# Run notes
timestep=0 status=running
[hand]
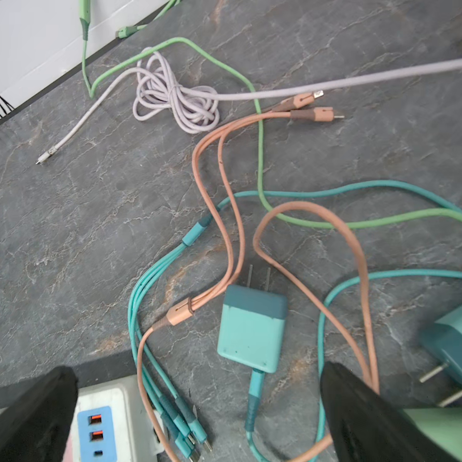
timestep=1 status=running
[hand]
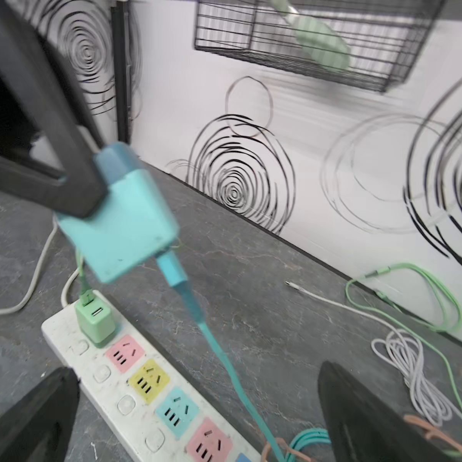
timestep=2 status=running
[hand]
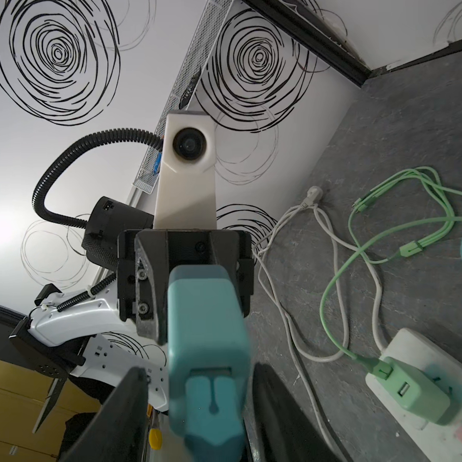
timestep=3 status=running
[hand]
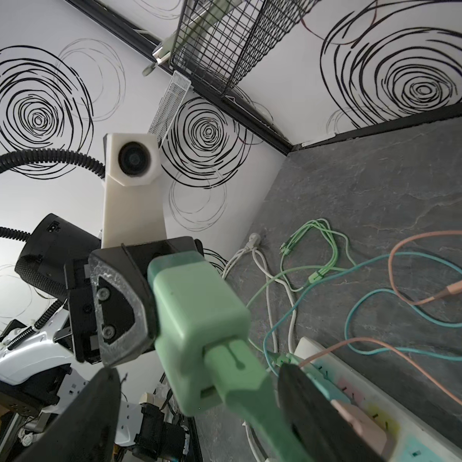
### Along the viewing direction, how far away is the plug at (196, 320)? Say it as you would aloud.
Eight centimetres

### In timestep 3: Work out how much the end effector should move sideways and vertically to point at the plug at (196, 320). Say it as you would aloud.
Zero centimetres to the right, then three centimetres up

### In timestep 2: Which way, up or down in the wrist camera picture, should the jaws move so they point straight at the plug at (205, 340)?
Up

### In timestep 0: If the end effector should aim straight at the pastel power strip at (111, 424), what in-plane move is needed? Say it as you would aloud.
Six centimetres to the left, then twelve centimetres down

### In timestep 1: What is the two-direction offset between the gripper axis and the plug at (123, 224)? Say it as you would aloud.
Three centimetres to the left, then four centimetres up

